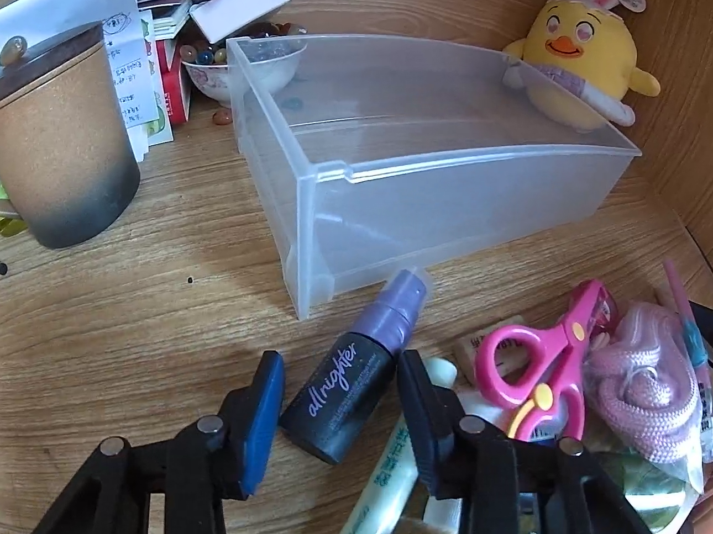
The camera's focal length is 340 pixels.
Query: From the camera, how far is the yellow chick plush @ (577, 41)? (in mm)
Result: 239 millimeters
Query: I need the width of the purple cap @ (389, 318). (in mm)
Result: 19 millimeters
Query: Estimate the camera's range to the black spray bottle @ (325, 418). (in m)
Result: 0.10 meters
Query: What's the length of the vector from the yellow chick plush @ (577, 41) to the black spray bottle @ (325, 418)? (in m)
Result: 0.43 meters
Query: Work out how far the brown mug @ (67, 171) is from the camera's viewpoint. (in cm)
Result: 12 centimeters
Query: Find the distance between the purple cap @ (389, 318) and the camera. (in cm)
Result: 13 centimeters
